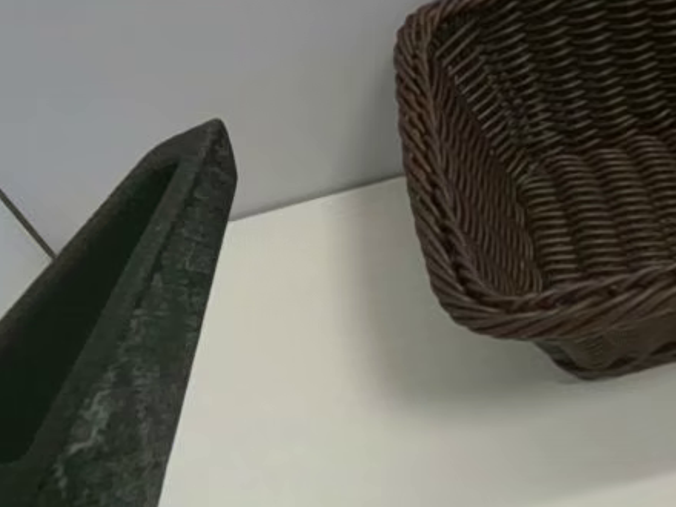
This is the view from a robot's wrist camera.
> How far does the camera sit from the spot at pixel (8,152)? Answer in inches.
About 21.0 inches
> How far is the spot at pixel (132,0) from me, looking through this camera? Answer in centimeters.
About 46.8 centimeters
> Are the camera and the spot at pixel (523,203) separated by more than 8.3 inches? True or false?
True
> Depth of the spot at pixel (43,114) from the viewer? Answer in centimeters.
About 51.7 centimeters
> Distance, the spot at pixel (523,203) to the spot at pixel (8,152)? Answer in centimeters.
About 26.1 centimeters
